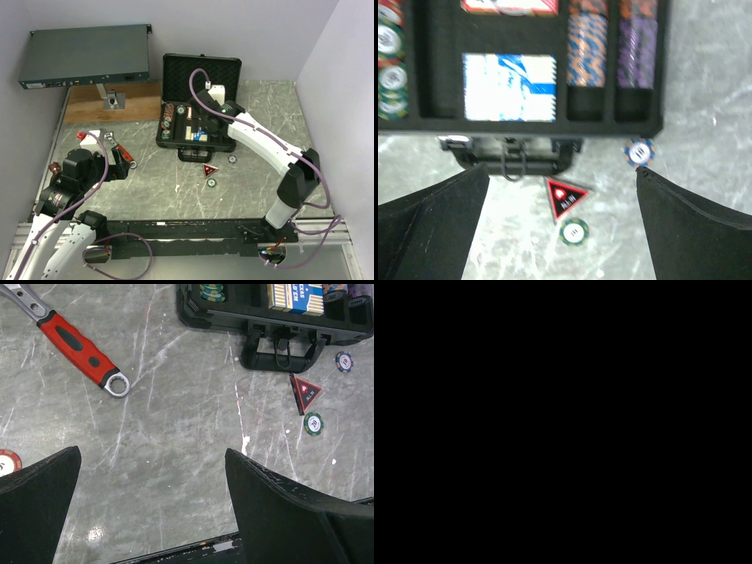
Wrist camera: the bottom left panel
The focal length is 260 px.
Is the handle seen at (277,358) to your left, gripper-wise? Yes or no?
No.

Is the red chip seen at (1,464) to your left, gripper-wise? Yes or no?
Yes.

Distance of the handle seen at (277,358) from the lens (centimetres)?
38 centimeters.

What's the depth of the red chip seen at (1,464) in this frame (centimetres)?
29 centimeters.

